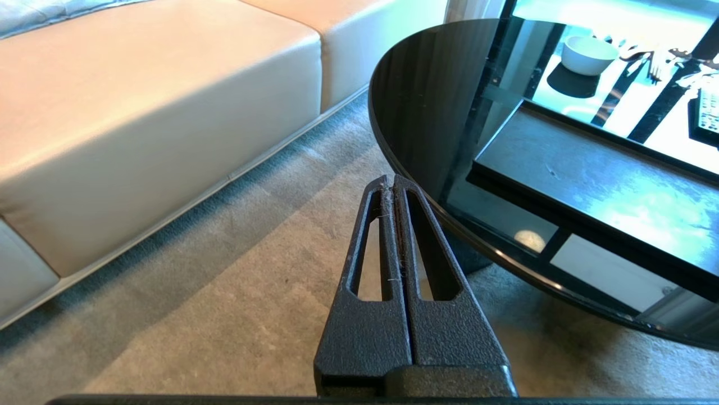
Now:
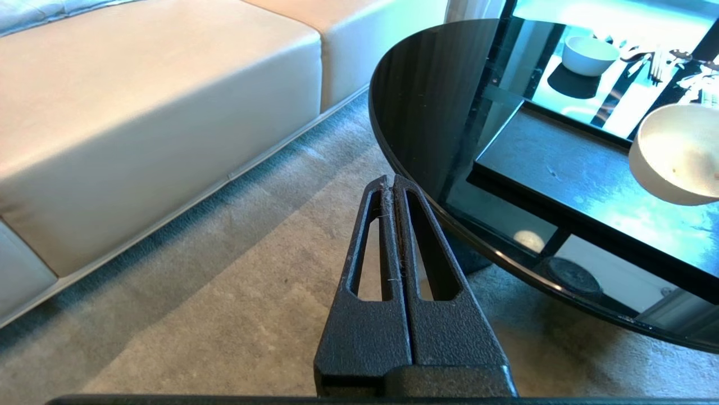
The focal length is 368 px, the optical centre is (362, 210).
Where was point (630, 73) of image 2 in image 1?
[629, 72]
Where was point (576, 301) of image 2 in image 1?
[576, 300]
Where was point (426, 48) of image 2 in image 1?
[426, 48]
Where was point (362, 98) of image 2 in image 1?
[361, 99]
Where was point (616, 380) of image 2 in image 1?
[616, 379]
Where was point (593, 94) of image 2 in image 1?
[592, 94]
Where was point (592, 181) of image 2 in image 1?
[591, 180]
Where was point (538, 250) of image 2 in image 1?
[538, 249]
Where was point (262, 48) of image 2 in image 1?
[262, 48]
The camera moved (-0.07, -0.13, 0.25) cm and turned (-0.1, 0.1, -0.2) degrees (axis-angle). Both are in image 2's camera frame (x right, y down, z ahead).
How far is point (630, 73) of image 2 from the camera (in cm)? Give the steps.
Match in image 1: (629, 72)
Lens distortion: small
Corrected for the turn = (629, 72) rotated by (0.1, -0.1, 0.2) degrees = (629, 72)
Disparity in x = 629 − 630 = -1 px, too small to triangulate
Depth by eye ≈ 86.0 cm
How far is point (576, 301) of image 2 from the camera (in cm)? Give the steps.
Match in image 1: (576, 300)
Lens distortion: small
Corrected for the turn = (576, 300) rotated by (0.1, -0.1, 0.2) degrees = (575, 300)
Disparity in x = 575 − 576 = -1 px, too small to triangulate
Depth by eye ≈ 42.2 cm
